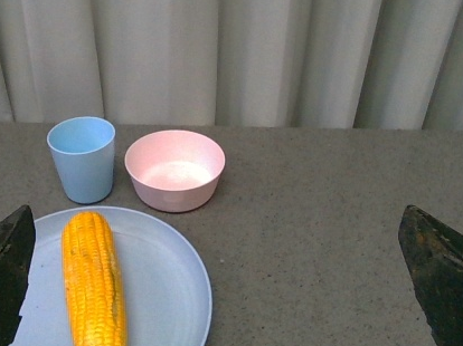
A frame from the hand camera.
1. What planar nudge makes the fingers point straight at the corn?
8.0 cm to the left; 23.9 cm down
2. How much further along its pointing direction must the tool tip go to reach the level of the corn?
19.4 cm
